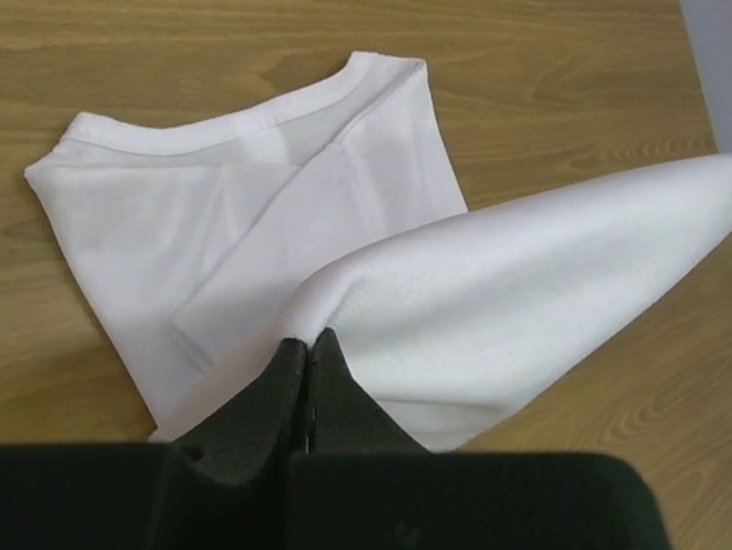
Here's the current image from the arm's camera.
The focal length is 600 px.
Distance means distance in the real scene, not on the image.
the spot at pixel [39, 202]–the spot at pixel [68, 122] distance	0.039 m
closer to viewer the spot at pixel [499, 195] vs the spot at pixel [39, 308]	the spot at pixel [39, 308]
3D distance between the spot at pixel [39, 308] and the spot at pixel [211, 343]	0.074 m
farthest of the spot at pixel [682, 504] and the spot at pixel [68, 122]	the spot at pixel [682, 504]
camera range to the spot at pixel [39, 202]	0.248 m
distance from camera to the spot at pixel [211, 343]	0.272 m
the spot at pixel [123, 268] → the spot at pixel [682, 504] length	0.488 m
